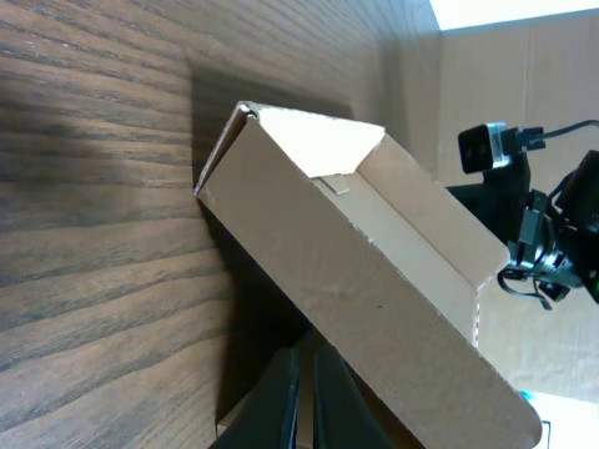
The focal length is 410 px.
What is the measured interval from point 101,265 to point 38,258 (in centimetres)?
1.9

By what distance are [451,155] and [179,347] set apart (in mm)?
898

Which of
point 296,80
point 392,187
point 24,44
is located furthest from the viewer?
point 392,187

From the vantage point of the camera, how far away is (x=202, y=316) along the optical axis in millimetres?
162

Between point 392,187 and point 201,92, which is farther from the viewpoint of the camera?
point 392,187

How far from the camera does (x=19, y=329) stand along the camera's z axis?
0.097 meters

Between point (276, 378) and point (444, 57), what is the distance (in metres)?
0.995

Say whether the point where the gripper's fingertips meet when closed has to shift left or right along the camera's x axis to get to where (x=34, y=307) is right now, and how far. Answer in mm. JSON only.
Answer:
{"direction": "left", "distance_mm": 66}

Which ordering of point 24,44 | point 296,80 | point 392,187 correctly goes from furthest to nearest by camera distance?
point 392,187 → point 296,80 → point 24,44

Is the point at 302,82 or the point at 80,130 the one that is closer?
the point at 80,130

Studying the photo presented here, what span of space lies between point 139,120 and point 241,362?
118mm

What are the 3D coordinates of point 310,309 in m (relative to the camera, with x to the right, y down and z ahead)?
(0.004, 0.030, 0.141)

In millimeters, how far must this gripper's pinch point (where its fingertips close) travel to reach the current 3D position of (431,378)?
54

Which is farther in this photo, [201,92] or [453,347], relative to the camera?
[201,92]

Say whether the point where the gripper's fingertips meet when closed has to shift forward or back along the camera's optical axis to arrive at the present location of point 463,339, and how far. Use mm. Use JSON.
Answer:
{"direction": "forward", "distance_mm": 26}

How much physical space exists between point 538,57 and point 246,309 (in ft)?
3.028

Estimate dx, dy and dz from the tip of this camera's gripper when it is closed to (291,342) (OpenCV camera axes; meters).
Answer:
(-0.005, 0.036, 0.144)

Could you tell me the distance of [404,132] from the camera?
0.552m

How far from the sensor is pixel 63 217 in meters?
0.106

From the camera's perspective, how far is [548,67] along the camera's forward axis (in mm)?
834

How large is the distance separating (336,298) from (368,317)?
0.040 feet

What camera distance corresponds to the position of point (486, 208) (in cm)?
33.8

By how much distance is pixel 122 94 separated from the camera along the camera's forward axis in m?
0.122

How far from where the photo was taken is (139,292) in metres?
0.131

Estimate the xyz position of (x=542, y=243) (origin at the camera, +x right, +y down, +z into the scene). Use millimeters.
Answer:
(210, 17, 346)

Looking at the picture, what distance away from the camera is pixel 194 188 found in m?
0.154

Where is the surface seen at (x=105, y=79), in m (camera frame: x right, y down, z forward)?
(-0.056, -0.042, 0.117)
